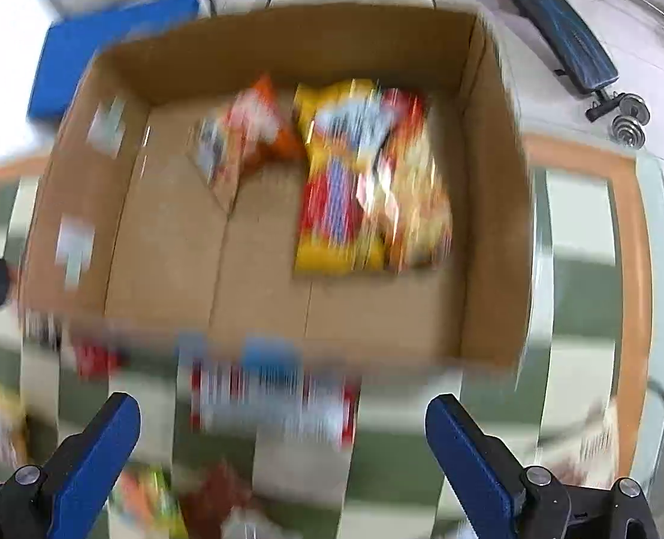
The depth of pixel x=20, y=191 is 38 cm.
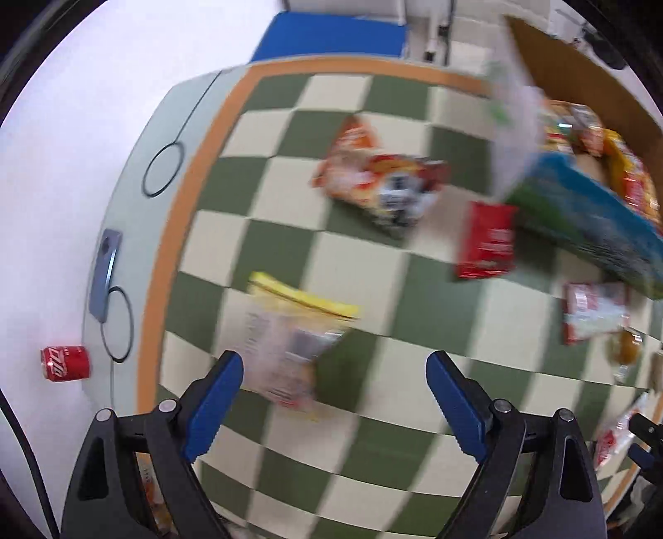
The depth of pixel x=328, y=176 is 22 cm.
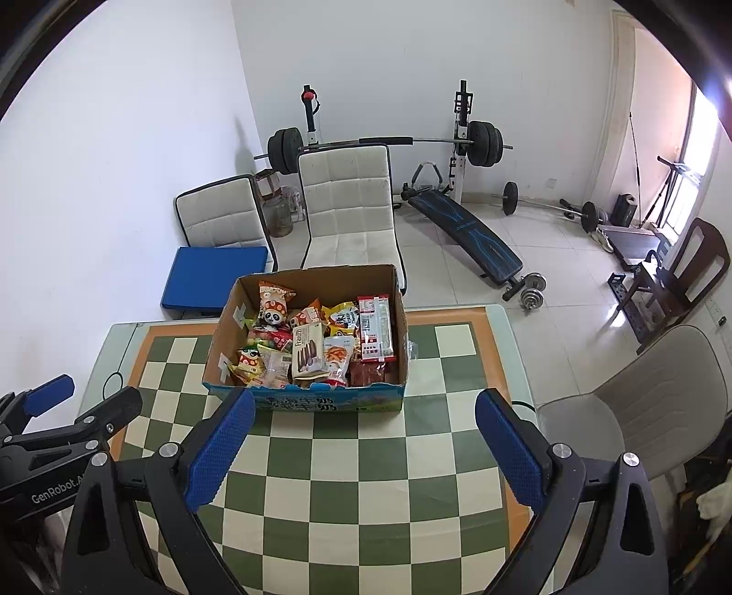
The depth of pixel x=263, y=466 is 44 cm.
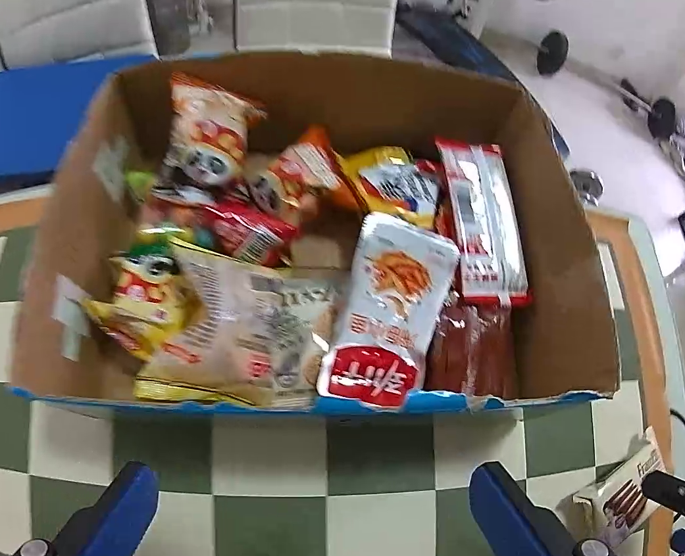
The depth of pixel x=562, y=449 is 28 cm.
